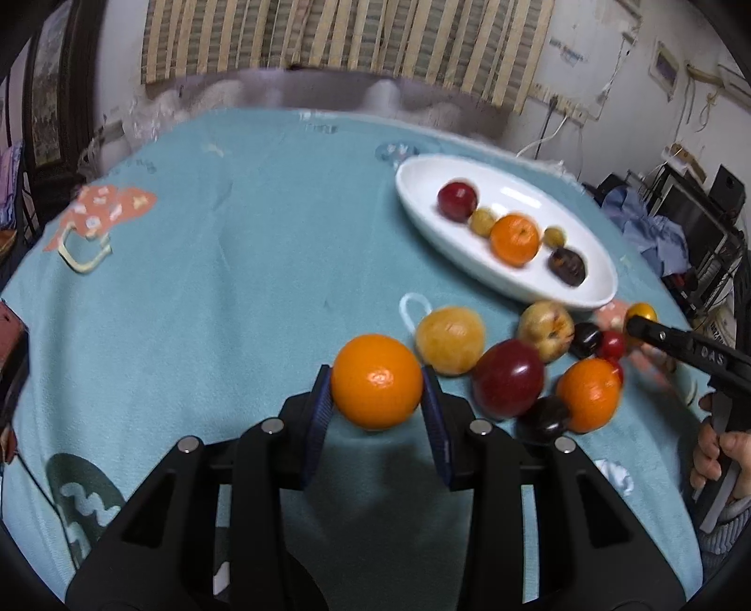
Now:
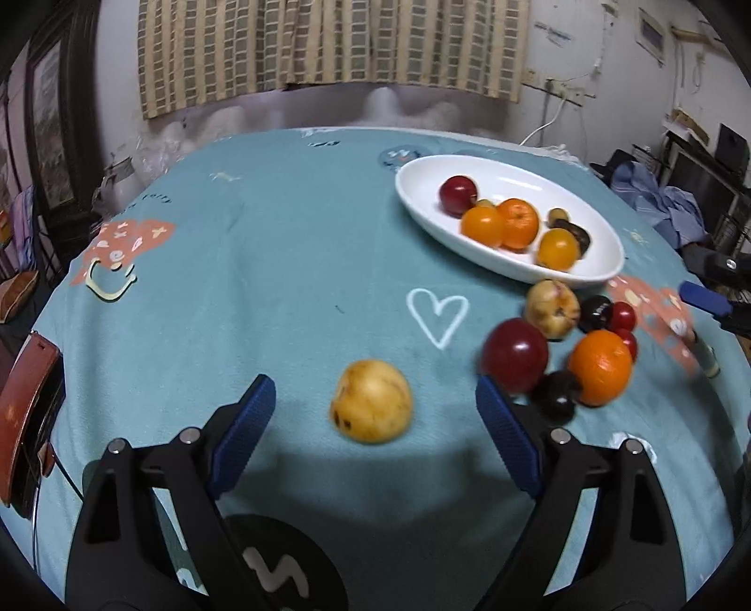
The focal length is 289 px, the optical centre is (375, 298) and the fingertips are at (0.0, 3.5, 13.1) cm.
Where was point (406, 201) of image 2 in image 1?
[406, 200]
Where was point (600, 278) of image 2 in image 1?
[593, 304]
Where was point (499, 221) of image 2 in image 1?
[498, 234]
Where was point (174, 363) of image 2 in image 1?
[145, 350]
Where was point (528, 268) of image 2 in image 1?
[525, 286]
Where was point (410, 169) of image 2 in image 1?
[411, 167]
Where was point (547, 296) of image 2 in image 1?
[544, 318]
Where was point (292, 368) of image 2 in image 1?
[274, 367]
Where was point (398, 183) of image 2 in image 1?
[399, 180]
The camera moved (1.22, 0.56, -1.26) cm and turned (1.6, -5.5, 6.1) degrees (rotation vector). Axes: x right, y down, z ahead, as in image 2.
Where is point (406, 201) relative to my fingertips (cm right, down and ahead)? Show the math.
Match in image 1: (406, 200)
Lens distortion: small
Corrected for the turn = (406, 200) rotated by (-1.6, 5.5, -6.1) degrees = (424, 203)
Disparity in x = 424 - 406 = 18 px
Pixels from centre = 424 - 375 = 49 px
Depth = (focal length * move right - pixels from centre * move ahead) / disparity = (289 * 1.22 - 49 * (-1.26)) / 18 = (352.58 - (-61.74)) / 18 = 414.32 / 18 = 23.0 cm
Right of the camera ~ 2.6 cm
Down from the camera ~ -8.1 cm
From the fingertips = (right, down, depth) - fingertips = (2.6, -8.1, 23.0) - (0.0, 3.5, 13.1) = (2.6, -11.6, 9.9) cm
If I closed now, would that point be between the fingertips? no
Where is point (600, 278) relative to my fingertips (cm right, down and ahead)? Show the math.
Match in image 1: (593, 304)
Lens distortion: noticeable, but triangulation still works here
Corrected for the turn = (593, 304) rotated by (-1.6, 5.5, -6.1) degrees = (640, 286)
Disparity in x = 640 - 600 = 40 px
Pixels from centre = 640 - 375 = 265 px
Depth = (focal length * move right - pixels from centre * move ahead) / disparity = (289 * 1.22 - 265 * (-1.26)) / 40 = (352.58 - (-333.9)) / 40 = 686.48 / 40 = 17.2 cm
Right of the camera ~ 17.4 cm
Down from the camera ~ -1.5 cm
From the fingertips = (right, down, depth) - fingertips = (17.4, -1.5, 17.2) - (0.0, 3.5, 13.1) = (17.4, -5.0, 4.1) cm
If I closed now, would that point be between the fingertips? no
